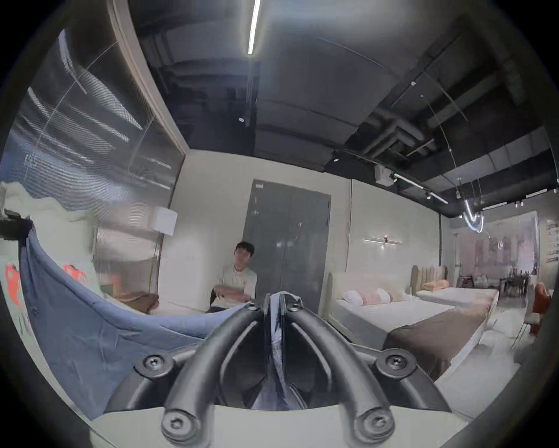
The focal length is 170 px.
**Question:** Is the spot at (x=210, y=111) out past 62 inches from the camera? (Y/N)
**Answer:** Y

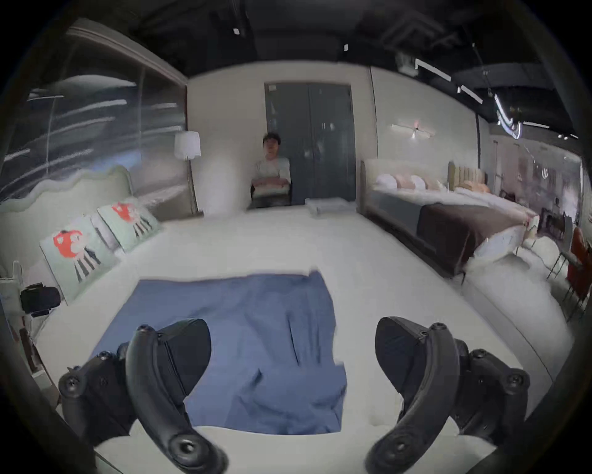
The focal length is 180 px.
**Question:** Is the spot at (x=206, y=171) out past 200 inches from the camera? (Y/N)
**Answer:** N

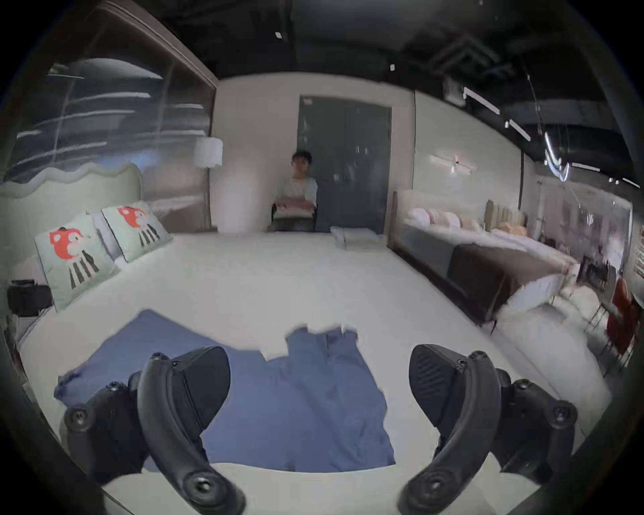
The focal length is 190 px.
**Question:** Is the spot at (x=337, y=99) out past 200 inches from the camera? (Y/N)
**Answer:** N

